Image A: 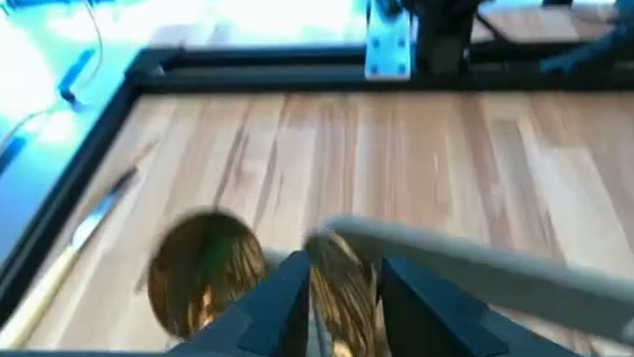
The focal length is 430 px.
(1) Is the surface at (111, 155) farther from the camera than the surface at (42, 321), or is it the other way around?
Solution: The surface at (111, 155).
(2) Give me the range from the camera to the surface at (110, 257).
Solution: 37.0 cm.
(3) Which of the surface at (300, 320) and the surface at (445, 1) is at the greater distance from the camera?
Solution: The surface at (445, 1).
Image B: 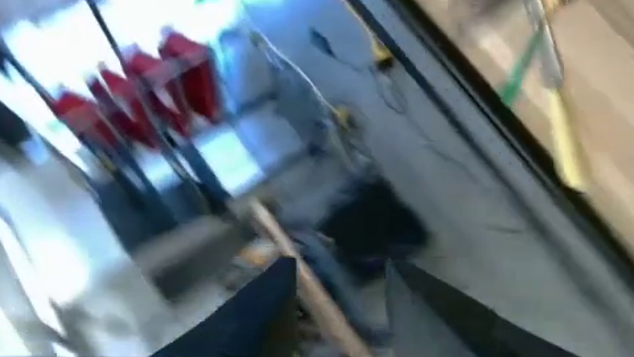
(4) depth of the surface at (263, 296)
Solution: 7.7 cm.
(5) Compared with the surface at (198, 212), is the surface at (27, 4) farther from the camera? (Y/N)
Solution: Y.
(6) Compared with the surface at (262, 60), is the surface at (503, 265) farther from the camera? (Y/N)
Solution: N.
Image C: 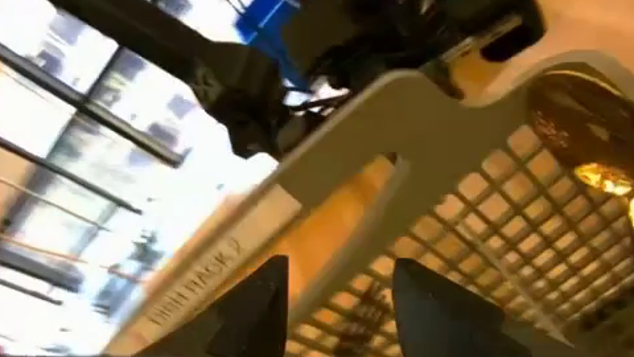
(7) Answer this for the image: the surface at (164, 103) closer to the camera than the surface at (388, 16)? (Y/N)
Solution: N.
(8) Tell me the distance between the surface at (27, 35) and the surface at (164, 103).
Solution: 91.8 cm.
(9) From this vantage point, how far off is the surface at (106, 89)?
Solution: 294.9 cm.
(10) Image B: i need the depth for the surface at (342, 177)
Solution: 288.2 cm.
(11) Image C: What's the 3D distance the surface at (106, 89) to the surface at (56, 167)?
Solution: 67.5 cm.
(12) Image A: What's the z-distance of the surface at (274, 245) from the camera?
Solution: 36.7 cm.
